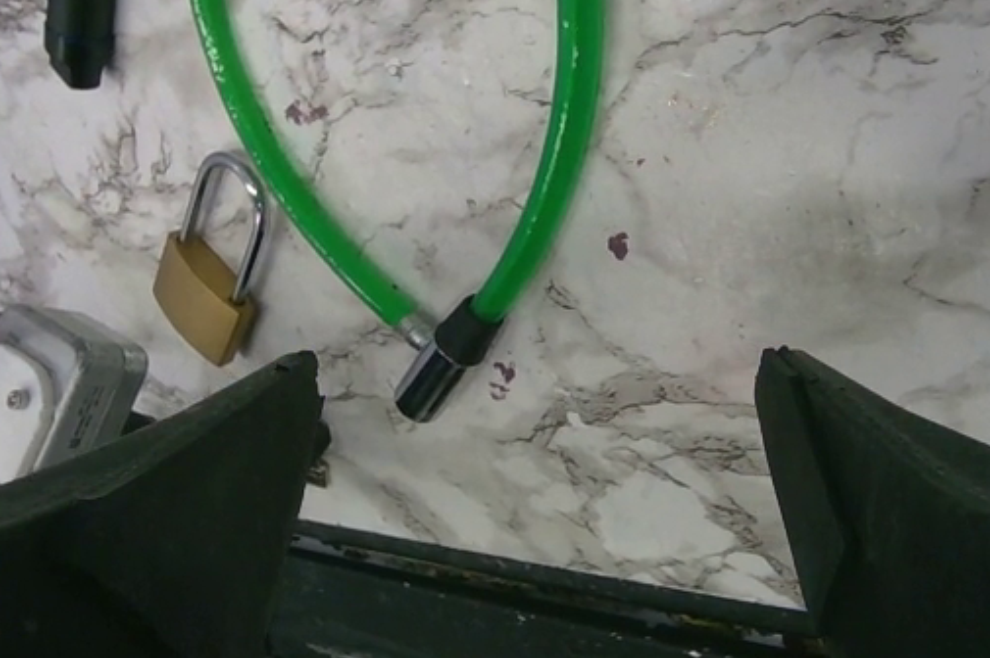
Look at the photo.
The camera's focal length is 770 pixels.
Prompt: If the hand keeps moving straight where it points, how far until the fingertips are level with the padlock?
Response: 146 millimetres

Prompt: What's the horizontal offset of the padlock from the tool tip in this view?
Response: 171 millimetres to the left

